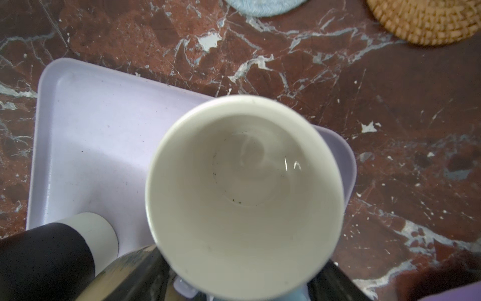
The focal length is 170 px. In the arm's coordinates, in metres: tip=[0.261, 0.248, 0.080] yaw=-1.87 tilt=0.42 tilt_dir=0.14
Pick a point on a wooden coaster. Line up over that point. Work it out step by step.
Wooden coaster: at (426, 22)
Going straight down, the gripper lands at: (245, 200)
Error right in the picture ≈ 0.133 m
Error up in the picture ≈ 0.136 m
Picture right, in the arm's axes = (cos(yaw), sin(yaw)) = (cos(-1.87), sin(-1.87)) = (-0.295, -0.956)
Picture up, in the arm's axes = (-sin(yaw), cos(yaw)) = (0.956, -0.295)
Move = error right × picture right + error up × picture up = 0.133 × (-0.295, -0.956) + 0.136 × (0.956, -0.295) = (0.091, -0.167) m
New position = tip + move = (0.261, 0.248) + (0.091, -0.167) = (0.352, 0.081) m
Distance to move = √(0.091² + (-0.167)²) = 0.190 m
Already lined up (within 0.02 m)? 0.190 ≥ 0.02, so no
